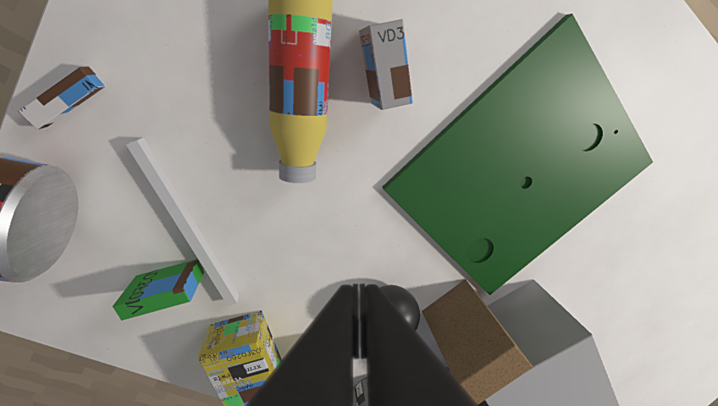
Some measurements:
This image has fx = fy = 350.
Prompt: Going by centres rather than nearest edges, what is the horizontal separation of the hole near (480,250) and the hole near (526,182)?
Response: 3.2 inches.

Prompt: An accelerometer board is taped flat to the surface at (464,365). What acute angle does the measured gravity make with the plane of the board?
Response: 0°.

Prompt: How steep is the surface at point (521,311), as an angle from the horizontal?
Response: 90°.

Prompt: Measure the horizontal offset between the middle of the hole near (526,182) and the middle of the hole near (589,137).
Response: 2.8 inches.

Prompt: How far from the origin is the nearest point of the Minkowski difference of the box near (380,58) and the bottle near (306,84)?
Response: 0.9 inches.

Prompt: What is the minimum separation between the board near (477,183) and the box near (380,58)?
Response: 2.0 inches.

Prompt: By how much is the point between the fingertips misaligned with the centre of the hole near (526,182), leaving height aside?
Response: 7.8 inches.

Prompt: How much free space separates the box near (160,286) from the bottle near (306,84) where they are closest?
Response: 4.6 inches.

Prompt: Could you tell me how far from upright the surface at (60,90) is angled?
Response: 90°.

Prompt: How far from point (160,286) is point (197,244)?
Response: 1.7 inches.

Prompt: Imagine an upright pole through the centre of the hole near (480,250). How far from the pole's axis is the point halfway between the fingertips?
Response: 7.4 inches.

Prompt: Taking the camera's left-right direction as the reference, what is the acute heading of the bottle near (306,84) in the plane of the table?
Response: 85°.

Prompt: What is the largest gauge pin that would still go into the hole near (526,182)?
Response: 0.5 inches.

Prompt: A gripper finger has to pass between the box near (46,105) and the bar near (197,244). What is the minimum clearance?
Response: 1.6 inches.

